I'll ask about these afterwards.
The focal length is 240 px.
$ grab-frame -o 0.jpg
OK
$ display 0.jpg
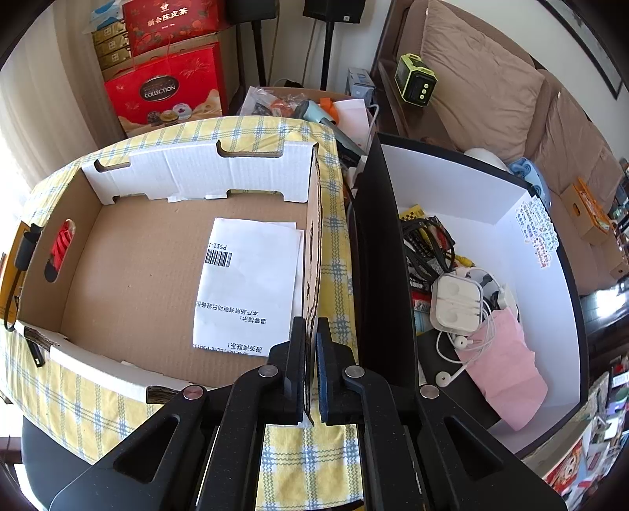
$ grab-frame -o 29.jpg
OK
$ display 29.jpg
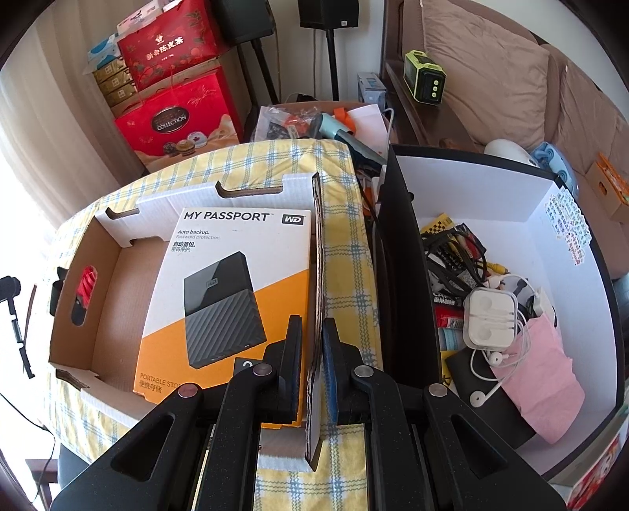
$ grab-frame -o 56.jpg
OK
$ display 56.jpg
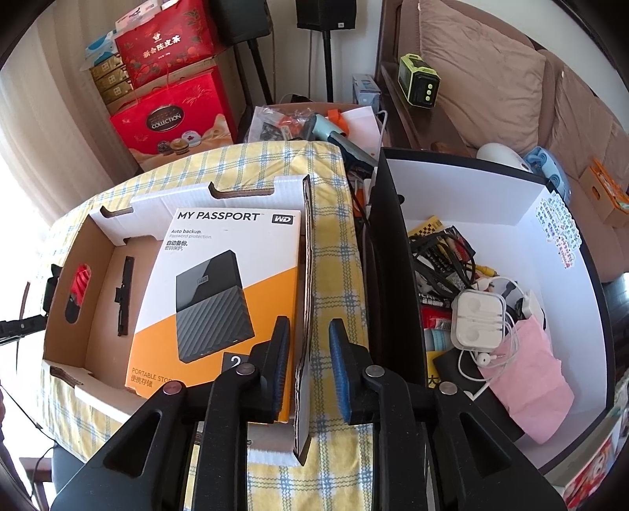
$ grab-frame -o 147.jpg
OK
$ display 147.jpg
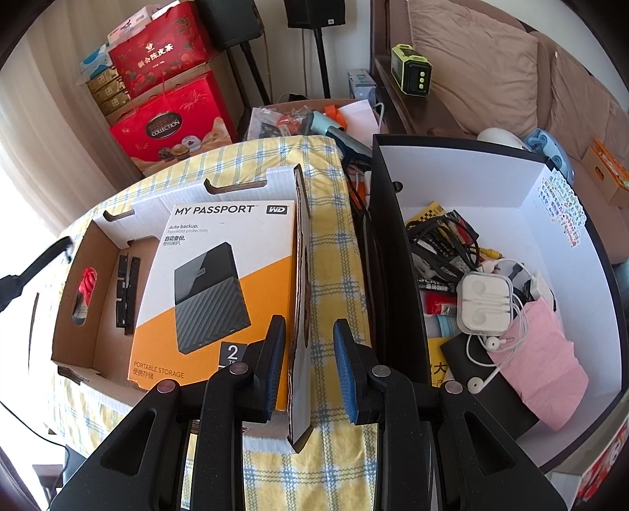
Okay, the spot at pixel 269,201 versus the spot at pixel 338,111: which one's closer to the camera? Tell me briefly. The spot at pixel 269,201, it seems.
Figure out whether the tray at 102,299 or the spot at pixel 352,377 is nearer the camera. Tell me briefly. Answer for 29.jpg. The spot at pixel 352,377 is closer.
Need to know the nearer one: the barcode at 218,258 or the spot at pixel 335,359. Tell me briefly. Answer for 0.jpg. The spot at pixel 335,359 is closer to the camera.
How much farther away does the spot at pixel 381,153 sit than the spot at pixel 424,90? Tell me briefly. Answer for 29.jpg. 0.220 meters, approximately.
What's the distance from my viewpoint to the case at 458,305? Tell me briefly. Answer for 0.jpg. It's roughly 0.214 meters from the lens.
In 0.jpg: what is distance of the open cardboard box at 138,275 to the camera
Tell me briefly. Estimated at 0.171 meters.
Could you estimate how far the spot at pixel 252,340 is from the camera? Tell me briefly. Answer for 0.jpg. 0.151 meters from the camera.
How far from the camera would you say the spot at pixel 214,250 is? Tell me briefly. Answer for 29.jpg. Close to 0.151 meters.
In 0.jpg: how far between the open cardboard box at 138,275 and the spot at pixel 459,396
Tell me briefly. Around 0.330 meters.
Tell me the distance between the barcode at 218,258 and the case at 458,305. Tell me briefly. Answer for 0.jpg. 0.233 meters
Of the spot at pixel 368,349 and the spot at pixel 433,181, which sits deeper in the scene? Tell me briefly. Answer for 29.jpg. The farther one is the spot at pixel 433,181.
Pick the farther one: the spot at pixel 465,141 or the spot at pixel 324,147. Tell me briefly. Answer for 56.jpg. Probably the spot at pixel 465,141.
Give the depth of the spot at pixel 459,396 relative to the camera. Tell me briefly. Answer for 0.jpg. Estimated at 0.187 meters.
